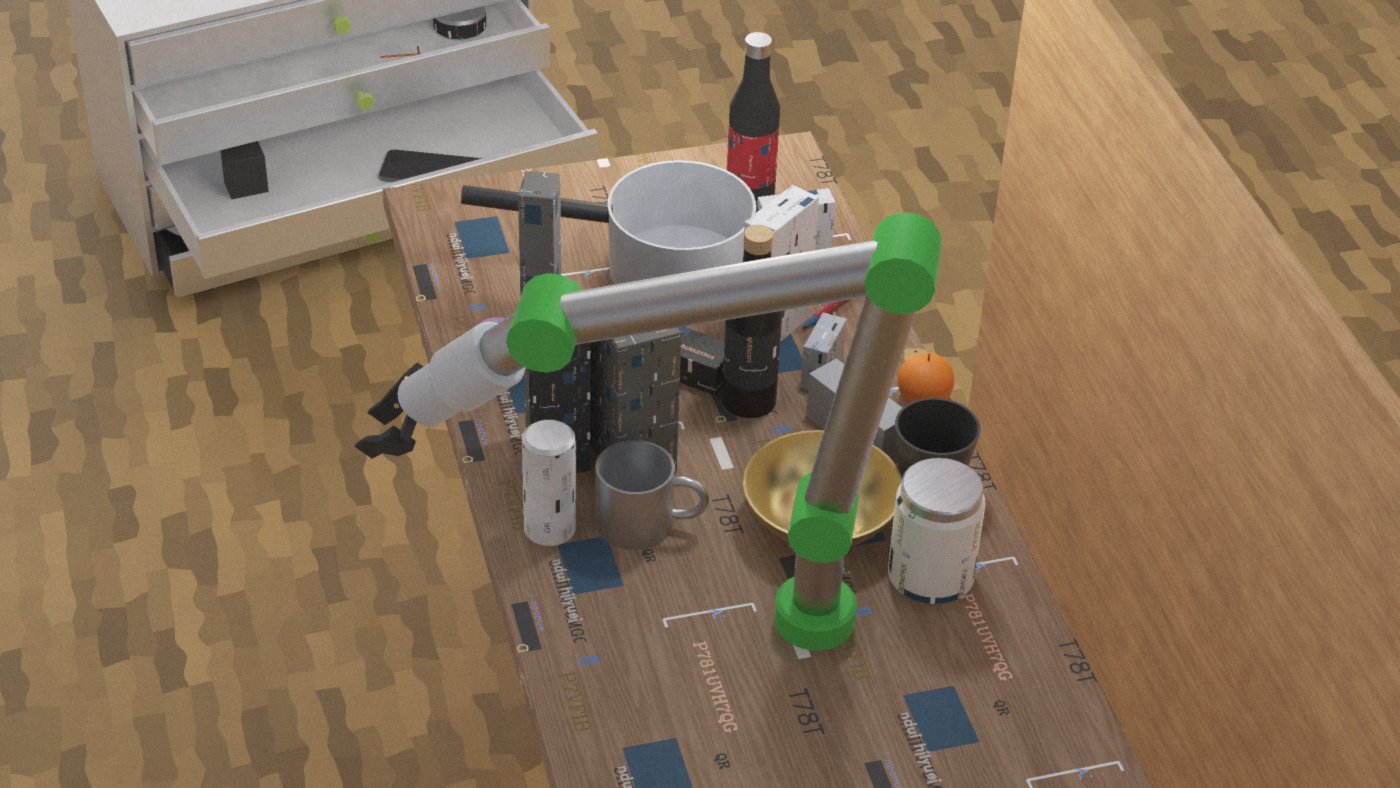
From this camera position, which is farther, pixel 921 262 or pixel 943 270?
pixel 943 270

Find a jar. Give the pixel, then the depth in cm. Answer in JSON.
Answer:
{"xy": [936, 531], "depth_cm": 236.8}

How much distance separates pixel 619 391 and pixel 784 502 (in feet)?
0.721

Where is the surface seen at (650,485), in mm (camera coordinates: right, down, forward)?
(-52, 96, 2529)

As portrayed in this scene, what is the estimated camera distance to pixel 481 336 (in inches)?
86.81

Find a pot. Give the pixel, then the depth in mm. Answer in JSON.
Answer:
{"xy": [658, 218], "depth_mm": 2883}

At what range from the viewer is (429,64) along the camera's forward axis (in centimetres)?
369.7

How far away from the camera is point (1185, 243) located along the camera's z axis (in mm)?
2675

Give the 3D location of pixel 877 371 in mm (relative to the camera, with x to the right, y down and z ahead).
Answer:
(158, -20, 2161)

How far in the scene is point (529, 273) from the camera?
2.686 metres

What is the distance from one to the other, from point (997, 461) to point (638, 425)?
3.304ft

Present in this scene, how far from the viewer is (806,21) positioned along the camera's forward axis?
14.555 feet

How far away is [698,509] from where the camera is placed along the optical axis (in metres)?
2.488

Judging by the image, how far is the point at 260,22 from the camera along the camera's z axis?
360.8cm

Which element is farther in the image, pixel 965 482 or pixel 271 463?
pixel 271 463

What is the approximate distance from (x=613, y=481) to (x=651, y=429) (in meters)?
0.067

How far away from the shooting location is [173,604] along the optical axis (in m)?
3.292

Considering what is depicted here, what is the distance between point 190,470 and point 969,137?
1.486 m

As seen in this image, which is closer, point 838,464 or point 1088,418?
point 838,464
